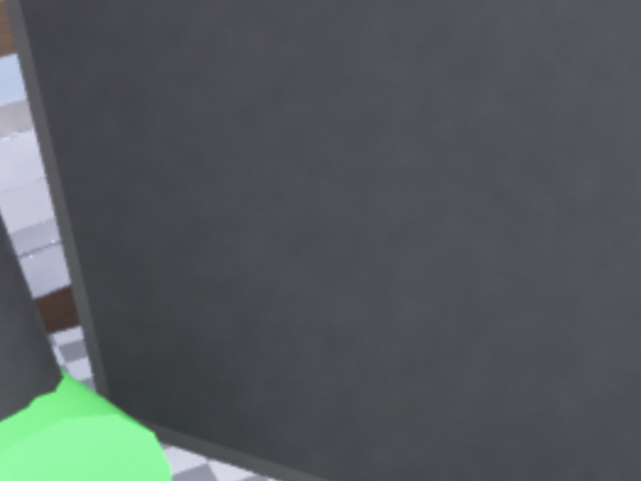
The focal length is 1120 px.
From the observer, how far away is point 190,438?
53.4 cm

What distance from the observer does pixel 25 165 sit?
2147mm

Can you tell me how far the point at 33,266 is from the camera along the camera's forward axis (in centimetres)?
239.7

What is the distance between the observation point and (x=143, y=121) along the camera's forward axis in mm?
455
